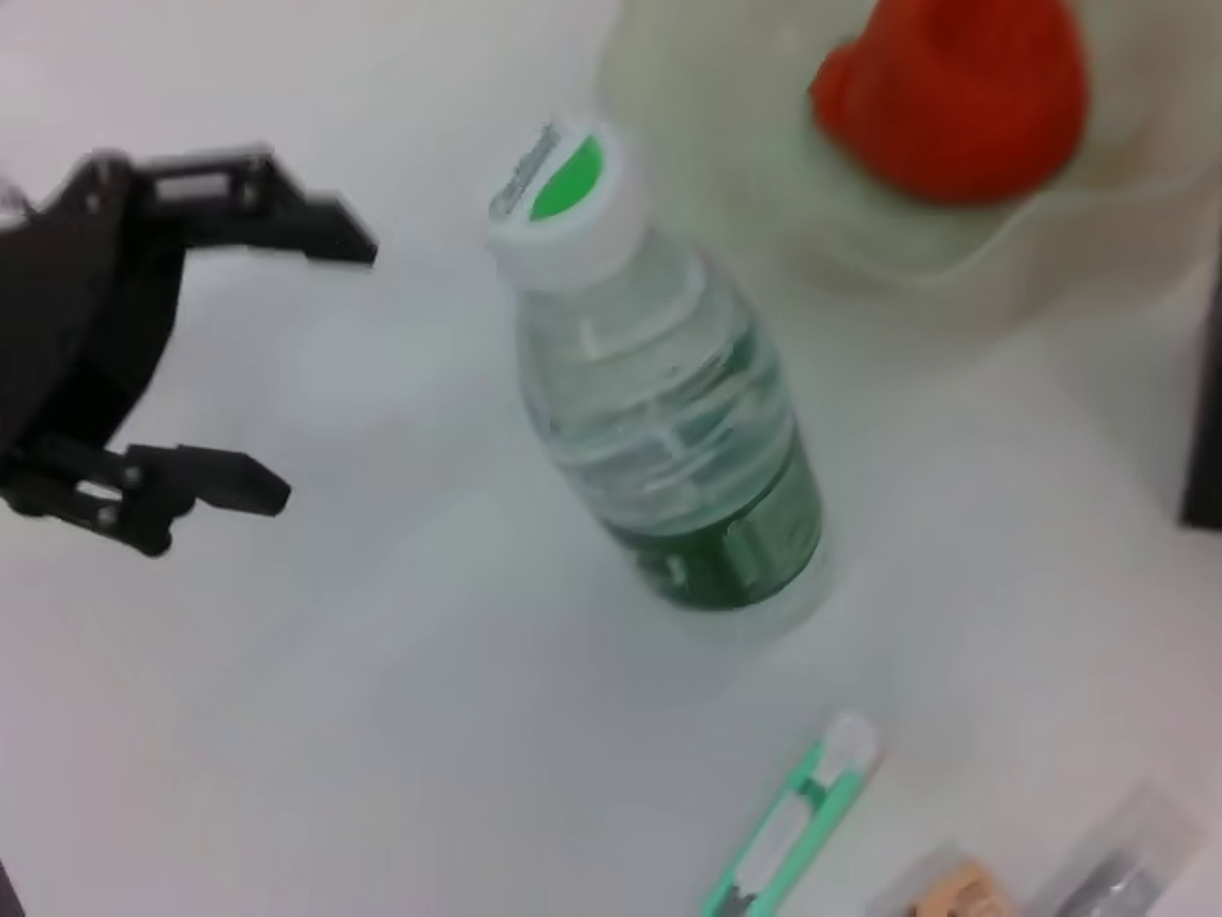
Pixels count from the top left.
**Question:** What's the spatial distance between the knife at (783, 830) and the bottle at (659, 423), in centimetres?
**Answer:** 12.9cm

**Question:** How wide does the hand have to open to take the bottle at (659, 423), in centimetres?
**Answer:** 5.6cm

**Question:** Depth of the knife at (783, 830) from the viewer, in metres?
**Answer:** 0.308m

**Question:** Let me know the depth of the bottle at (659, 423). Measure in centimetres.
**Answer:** 24.4cm

